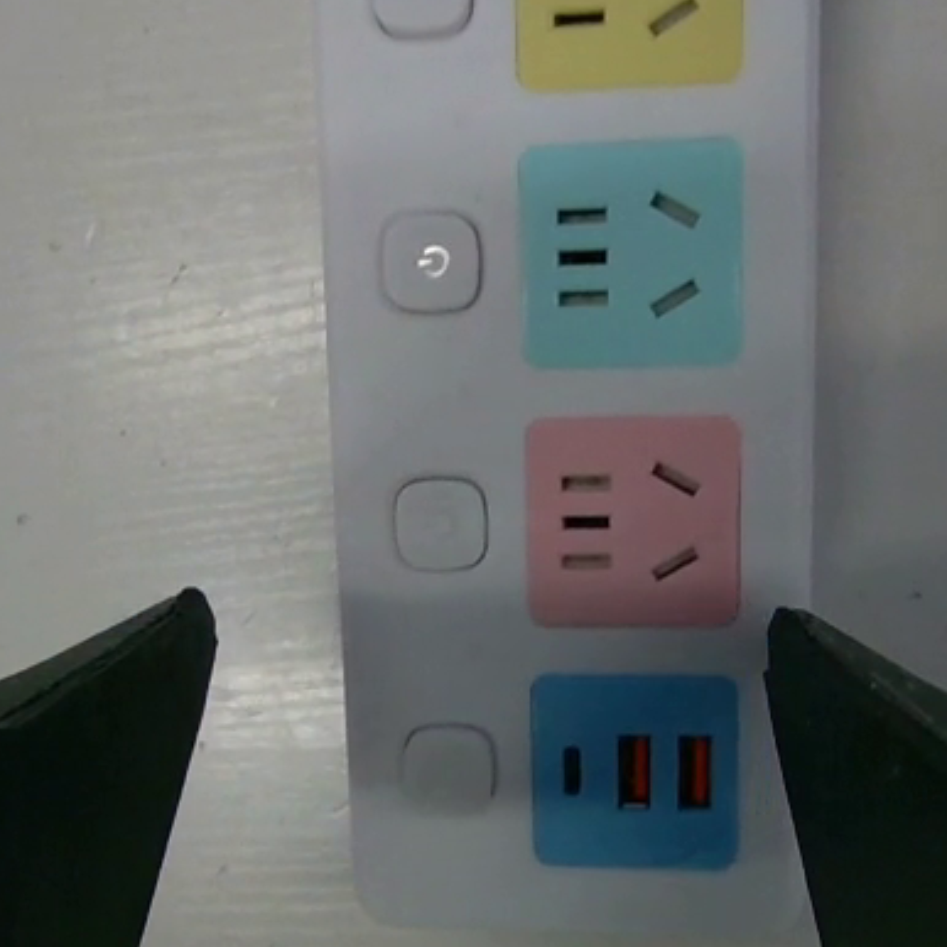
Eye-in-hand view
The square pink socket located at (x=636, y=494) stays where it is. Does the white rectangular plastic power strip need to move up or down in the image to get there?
down
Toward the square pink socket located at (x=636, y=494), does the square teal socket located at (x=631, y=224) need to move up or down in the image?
down
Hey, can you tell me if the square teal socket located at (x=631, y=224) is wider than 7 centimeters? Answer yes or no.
no
